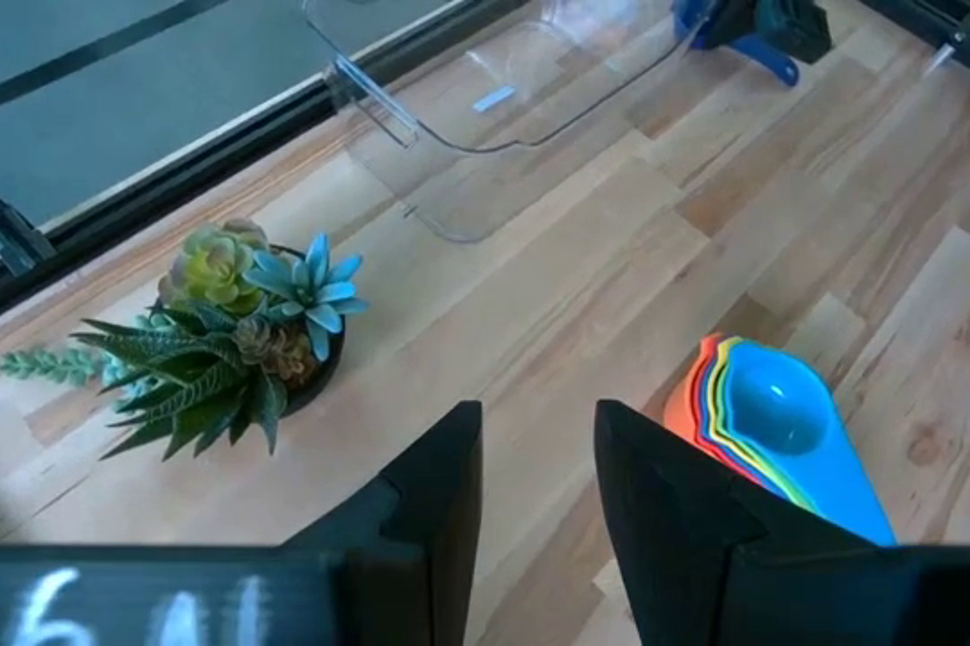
Q: Along the gripper's axis, how far is the basket at column 489, row 124 ahead of the jaws, in inches?
A: ~15.7 inches.
Q: Relative to the gripper, how far over to the left or right is the basket at column 489, row 124, in inches?
A: 0.6 inches left.
